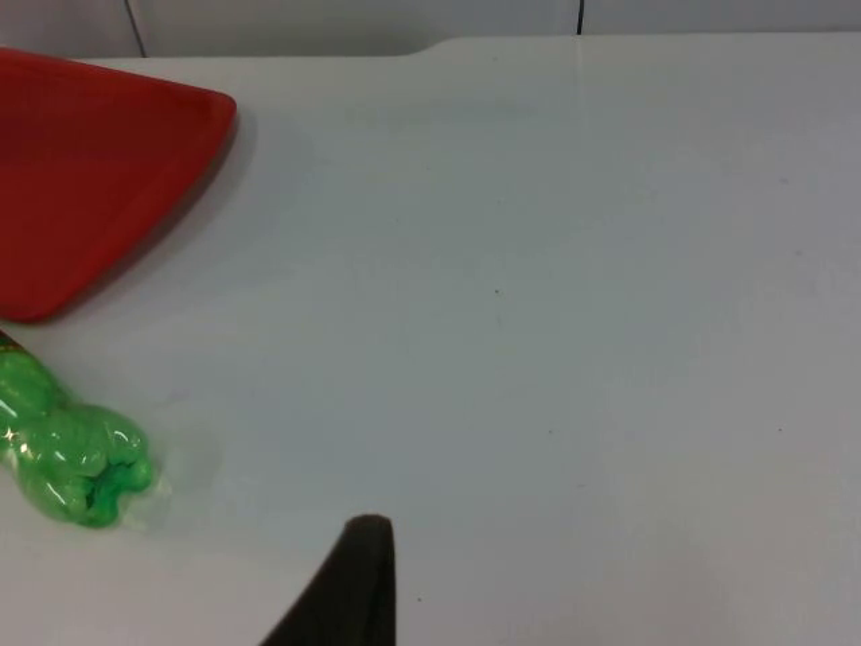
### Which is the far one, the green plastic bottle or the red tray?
the red tray

